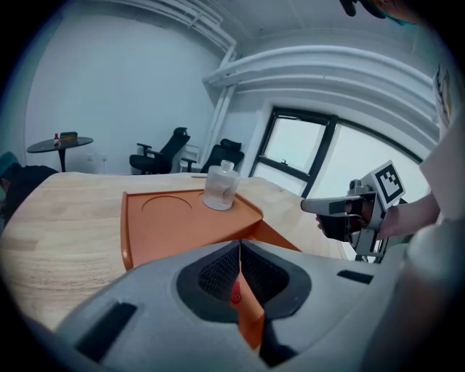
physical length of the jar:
9.3 cm.
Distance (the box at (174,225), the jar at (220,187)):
9.6 cm.
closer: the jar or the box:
The box.
